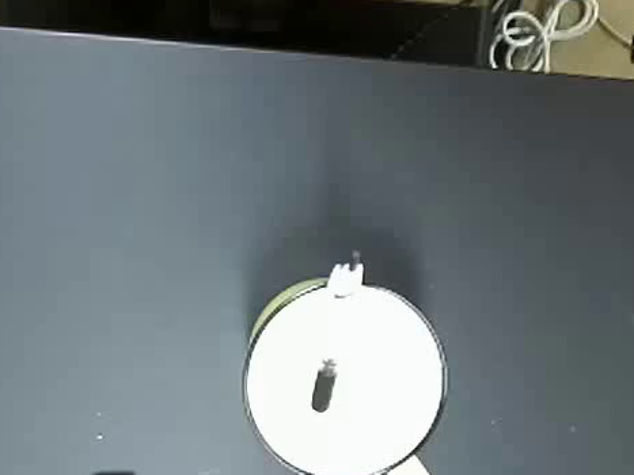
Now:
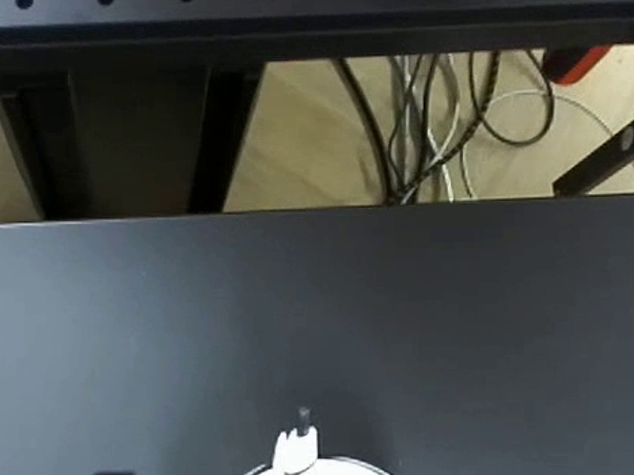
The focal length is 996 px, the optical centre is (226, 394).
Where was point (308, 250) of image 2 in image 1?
[390, 98]
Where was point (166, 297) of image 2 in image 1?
[265, 123]
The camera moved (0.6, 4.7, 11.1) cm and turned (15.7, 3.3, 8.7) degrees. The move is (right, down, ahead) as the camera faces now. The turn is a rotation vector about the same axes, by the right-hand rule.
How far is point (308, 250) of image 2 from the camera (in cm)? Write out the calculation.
In image 1: (390, 98)
Lens distortion: small
Corrected for the turn = (390, 98) rotated by (-15.7, -3.3, -8.7) degrees = (302, 363)
Shift in y = 363 − 250 = 113 px
Pixels from centre = 363 − 394 = -31 px
Depth = (focal length × move down − pixels from centre × move ahead) ÷ shift = (996 × 4.7 − (-31) × 11.1) ÷ 113 = (4681.2 − (-344.1)) ÷ 113 = 5025.3 ÷ 113 = 44.5 cm
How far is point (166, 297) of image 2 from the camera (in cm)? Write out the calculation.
In image 1: (265, 123)
Lens distortion: small
Corrected for the turn = (265, 123) rotated by (-15.7, -3.3, -8.7) degrees = (187, 403)
Shift in y = 403 − 297 = 106 px
Pixels from centre = 403 − 394 = 9 px
Depth = (focal length × move down − pixels from centre × move ahead) ÷ shift = (996 × 4.7 − 9 × 11.1) ÷ 106 = (4681.2 − 99.9) ÷ 106 = 4581.3 ÷ 106 = 43.2 cm
